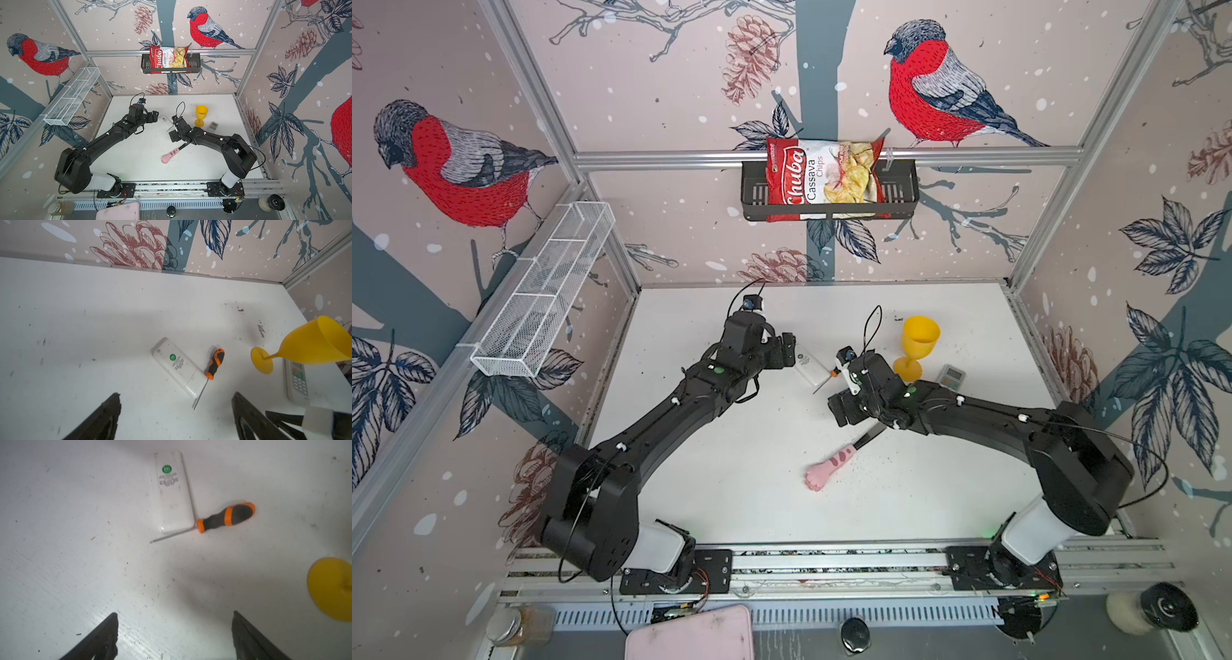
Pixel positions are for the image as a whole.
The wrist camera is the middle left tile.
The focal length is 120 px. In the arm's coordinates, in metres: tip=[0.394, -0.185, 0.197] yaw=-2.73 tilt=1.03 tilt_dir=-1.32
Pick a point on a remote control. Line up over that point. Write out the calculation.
Remote control: pixel (177, 365)
Spot straight below the gripper: (149, 404)
Gap right in the picture ≈ 0.051 m
Gap up in the picture ≈ 0.070 m
Picture right, in the arm's axes = (cos(yaw), sin(yaw)) = (cos(-2.73), sin(-2.73)) = (-0.916, -0.400)
Picture up, in the arm's axes = (-sin(yaw), cos(yaw)) = (0.400, -0.916)
Move = gap right × picture right + gap up × picture up = 0.051 × (-0.916, -0.400) + 0.070 × (0.400, -0.916) = (-0.019, -0.085) m
Target = tip + move = (0.394, -0.185) + (-0.019, -0.085) = (0.375, -0.270) m
Length of the move = √((-0.019)² + (-0.085)²) = 0.087 m
Lined up before moving (within 0.02 m)? 0.087 ≥ 0.02, so no
